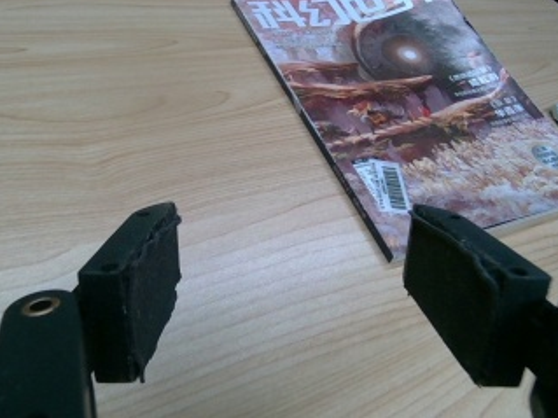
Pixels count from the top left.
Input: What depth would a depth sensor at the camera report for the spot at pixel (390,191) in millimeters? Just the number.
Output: 222
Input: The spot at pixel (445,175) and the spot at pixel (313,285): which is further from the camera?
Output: spot at pixel (445,175)
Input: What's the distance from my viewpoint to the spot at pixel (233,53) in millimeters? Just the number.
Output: 281
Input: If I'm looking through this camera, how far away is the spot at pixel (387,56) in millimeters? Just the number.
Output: 309
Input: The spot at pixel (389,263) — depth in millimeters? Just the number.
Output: 200
